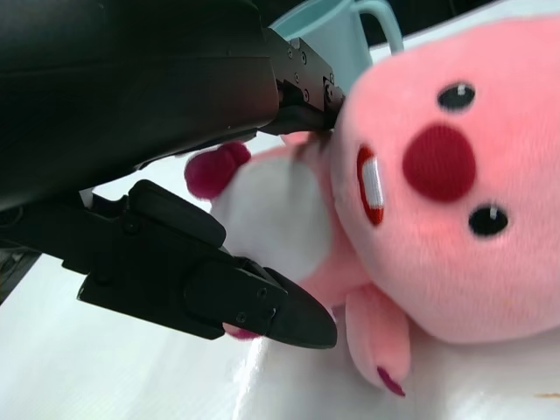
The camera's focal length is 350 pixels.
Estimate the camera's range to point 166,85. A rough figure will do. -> roughly 6 centimetres
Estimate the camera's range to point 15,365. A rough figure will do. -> roughly 30 centimetres
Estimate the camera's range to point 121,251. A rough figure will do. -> roughly 8 centimetres
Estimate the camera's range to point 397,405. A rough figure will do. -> roughly 14 centimetres
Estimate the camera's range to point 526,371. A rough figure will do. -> roughly 13 centimetres
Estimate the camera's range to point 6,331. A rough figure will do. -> roughly 35 centimetres
